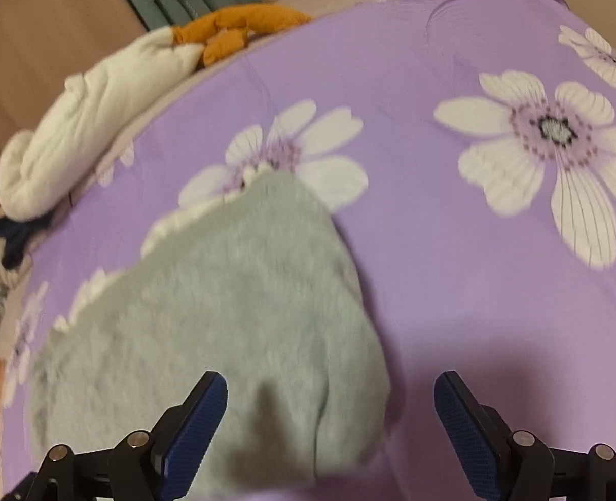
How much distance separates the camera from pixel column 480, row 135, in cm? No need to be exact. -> about 23 centimetres
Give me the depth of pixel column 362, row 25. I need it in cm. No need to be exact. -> about 38 centimetres
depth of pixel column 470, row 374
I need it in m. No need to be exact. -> about 0.13 metres
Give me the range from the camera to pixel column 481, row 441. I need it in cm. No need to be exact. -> about 6 centimetres
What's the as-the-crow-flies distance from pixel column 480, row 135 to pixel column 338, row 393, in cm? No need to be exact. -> about 24 centimetres
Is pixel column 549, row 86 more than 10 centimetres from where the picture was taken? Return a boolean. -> true
